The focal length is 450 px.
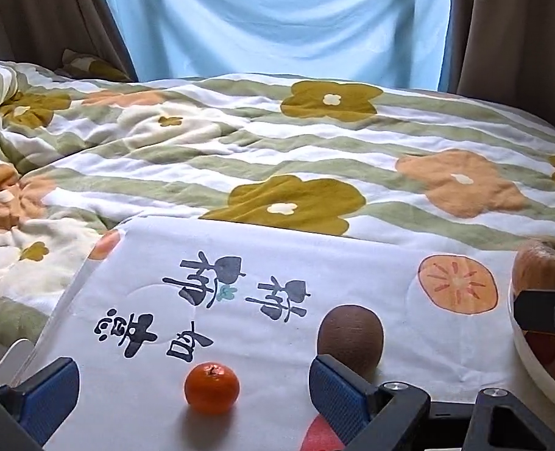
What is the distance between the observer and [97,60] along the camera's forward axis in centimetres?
155.7

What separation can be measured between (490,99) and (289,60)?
725 mm

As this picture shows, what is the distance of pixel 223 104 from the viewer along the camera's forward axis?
121.0 centimetres

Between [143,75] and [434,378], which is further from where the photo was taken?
[143,75]

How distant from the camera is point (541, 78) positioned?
131.9 centimetres

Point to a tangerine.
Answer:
[211,387]

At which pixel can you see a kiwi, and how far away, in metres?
(349, 337), 0.307 metres

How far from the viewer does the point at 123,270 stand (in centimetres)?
40.3

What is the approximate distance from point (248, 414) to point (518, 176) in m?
0.90

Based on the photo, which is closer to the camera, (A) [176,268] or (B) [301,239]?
(A) [176,268]

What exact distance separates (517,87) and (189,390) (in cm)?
152.1

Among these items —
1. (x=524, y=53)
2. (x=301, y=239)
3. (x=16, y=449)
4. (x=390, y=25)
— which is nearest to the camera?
(x=16, y=449)

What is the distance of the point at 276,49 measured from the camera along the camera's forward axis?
156.7cm

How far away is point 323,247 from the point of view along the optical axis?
0.44m

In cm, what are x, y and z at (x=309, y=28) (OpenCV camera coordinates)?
(13.6, -69.7, 151.6)

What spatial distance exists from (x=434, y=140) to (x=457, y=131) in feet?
0.30

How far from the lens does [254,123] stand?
1128 millimetres

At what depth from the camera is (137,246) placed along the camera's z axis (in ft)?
1.42

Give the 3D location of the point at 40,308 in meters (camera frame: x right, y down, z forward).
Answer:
(-0.341, 0.119, 0.588)
